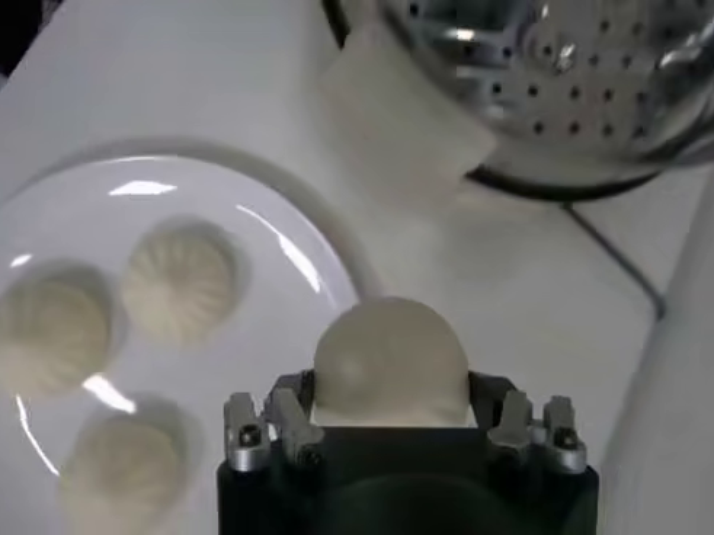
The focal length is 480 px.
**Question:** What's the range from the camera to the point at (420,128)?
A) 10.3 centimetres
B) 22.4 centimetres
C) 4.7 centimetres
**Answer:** B) 22.4 centimetres

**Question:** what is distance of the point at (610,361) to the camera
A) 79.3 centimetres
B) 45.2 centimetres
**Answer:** B) 45.2 centimetres

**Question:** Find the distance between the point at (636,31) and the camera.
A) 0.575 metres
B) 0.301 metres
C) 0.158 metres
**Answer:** B) 0.301 metres

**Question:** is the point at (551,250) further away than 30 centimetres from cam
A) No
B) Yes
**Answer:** B) Yes

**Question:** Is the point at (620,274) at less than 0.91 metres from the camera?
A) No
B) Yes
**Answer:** B) Yes

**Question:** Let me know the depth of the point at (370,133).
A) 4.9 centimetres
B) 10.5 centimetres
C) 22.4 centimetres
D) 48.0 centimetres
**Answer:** C) 22.4 centimetres

